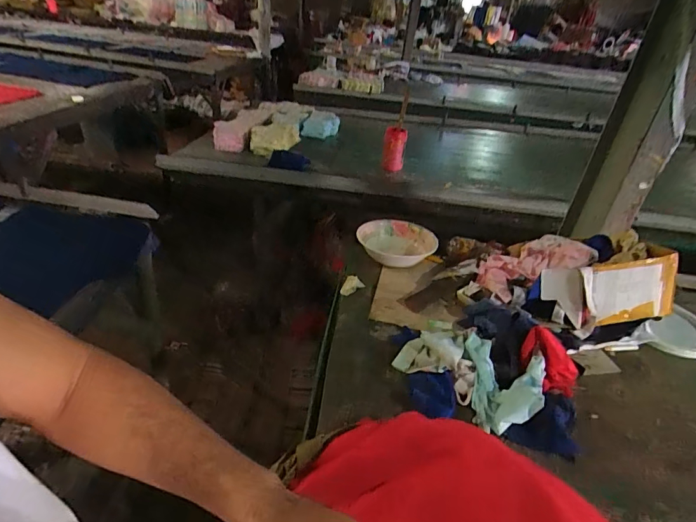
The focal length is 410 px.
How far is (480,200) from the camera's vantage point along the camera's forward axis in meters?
1.554

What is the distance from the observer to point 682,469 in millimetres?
606

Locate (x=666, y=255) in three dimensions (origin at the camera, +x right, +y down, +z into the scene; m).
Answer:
(0.615, -0.010, 0.782)

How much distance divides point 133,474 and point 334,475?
0.231 m

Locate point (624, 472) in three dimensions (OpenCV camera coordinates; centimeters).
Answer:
(40.6, 31.1, 59.5)

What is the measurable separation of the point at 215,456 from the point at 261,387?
1.478 m

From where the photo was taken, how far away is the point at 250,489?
0.364 meters

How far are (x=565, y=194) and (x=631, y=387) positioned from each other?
0.904 m

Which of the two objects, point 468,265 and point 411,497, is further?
point 468,265

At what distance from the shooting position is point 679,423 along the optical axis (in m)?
0.680

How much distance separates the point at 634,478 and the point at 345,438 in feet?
1.404

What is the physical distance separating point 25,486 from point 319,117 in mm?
2032

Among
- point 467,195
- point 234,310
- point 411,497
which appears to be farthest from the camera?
point 234,310

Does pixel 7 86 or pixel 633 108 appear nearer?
pixel 633 108

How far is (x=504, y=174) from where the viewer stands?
1.765 m

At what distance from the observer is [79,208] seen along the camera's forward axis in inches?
42.87

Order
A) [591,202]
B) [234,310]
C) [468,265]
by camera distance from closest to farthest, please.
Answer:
[468,265] < [591,202] < [234,310]

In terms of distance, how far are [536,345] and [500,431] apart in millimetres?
182

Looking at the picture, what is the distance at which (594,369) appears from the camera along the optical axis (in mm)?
759

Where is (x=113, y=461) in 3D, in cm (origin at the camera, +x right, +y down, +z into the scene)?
(-22.0, 18.8, 37.9)

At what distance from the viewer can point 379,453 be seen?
0.515 meters

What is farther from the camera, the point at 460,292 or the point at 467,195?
the point at 467,195

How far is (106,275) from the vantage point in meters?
1.085
